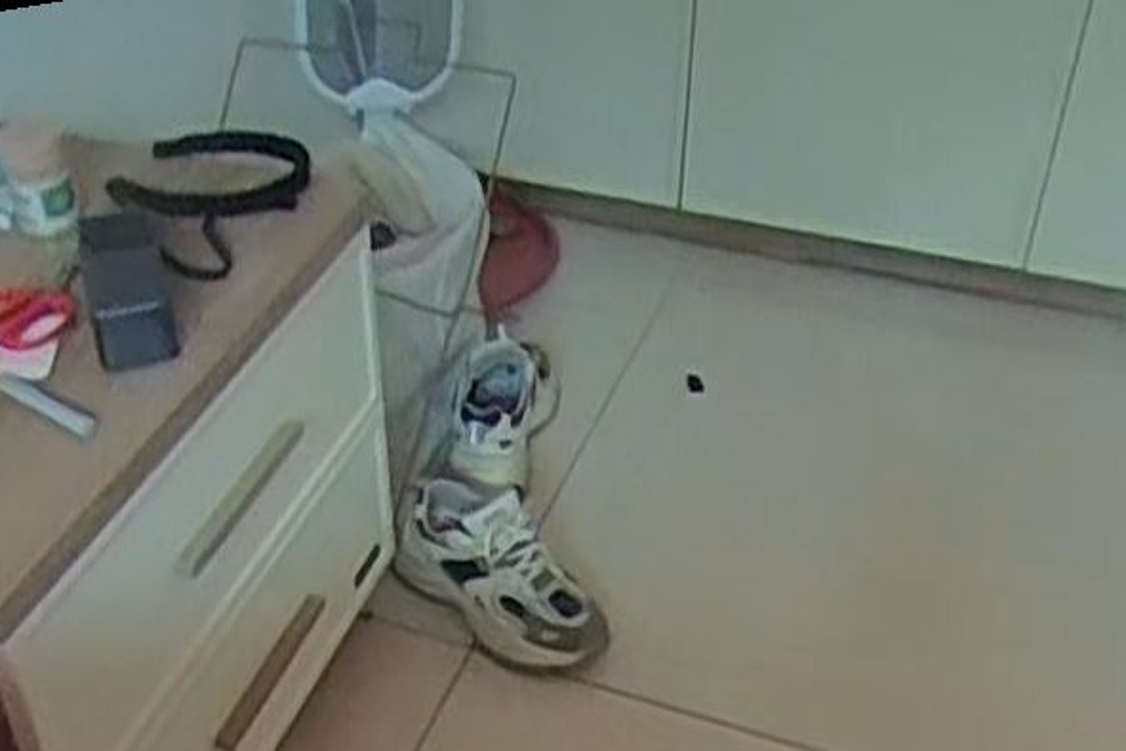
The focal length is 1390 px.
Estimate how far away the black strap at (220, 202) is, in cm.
110.4
